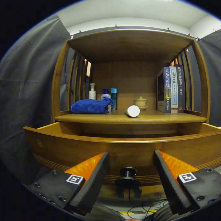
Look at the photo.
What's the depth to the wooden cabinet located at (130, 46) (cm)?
44.4 centimetres.
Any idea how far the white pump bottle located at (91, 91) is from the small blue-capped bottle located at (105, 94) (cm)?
10.8 centimetres.
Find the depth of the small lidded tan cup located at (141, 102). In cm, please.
57.8 centimetres.
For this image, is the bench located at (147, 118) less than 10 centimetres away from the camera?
Nope.
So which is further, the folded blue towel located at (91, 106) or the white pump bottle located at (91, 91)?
The white pump bottle.
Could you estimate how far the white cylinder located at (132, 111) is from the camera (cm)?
34.2 centimetres.
